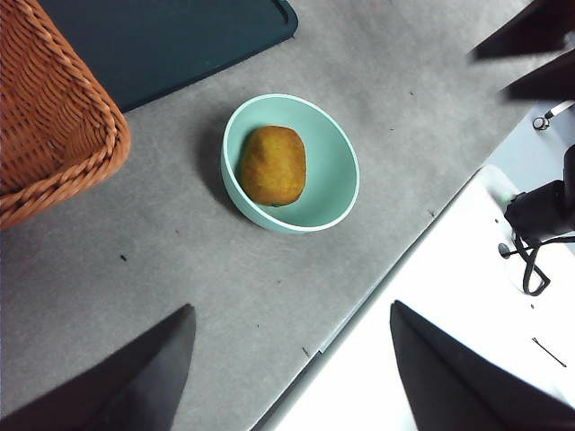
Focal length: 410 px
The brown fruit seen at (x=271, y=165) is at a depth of 32 centimetres.
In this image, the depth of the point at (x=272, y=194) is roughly 33 centimetres.
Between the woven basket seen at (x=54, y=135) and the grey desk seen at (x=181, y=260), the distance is 12 centimetres.
